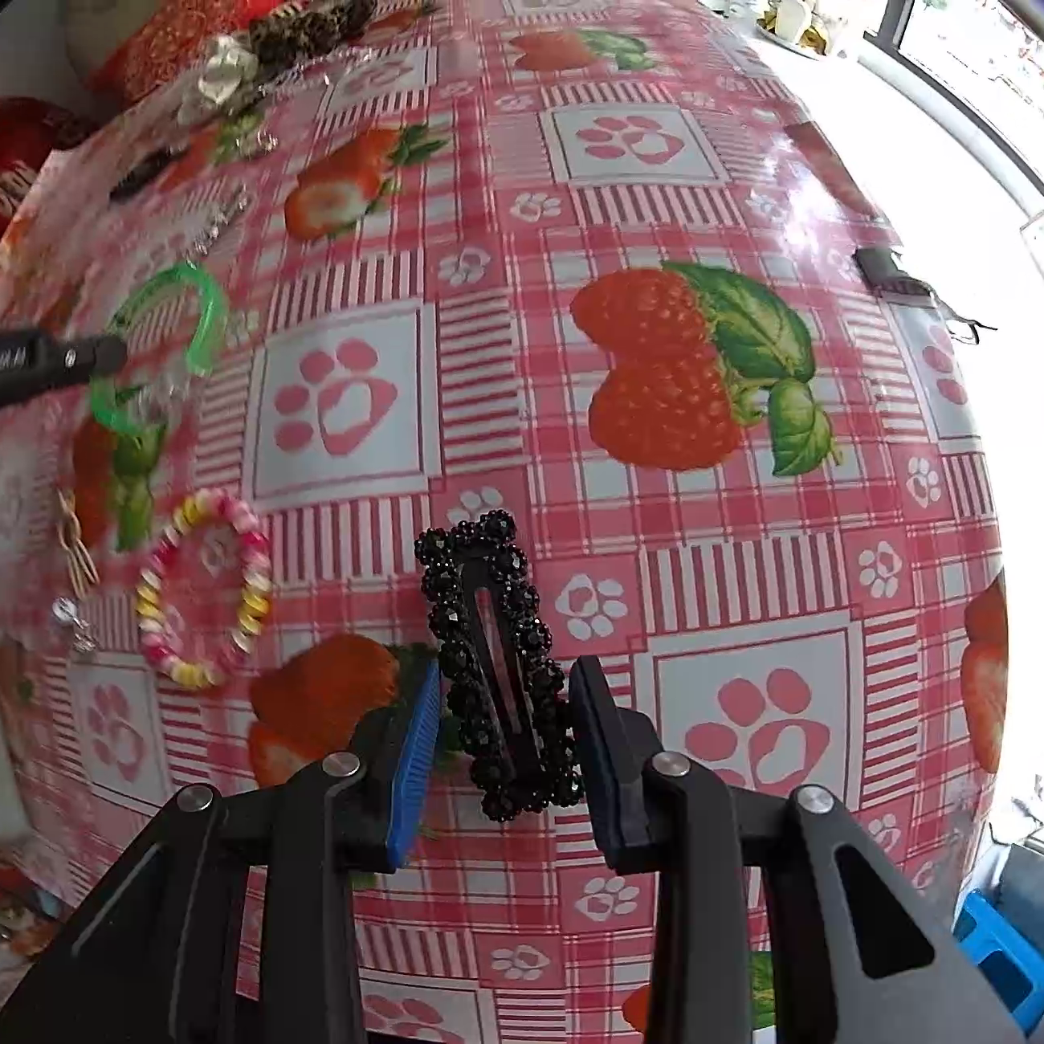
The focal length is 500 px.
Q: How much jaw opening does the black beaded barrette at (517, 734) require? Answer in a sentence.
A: The estimated width of the black beaded barrette at (517, 734) is 0.025 metres.
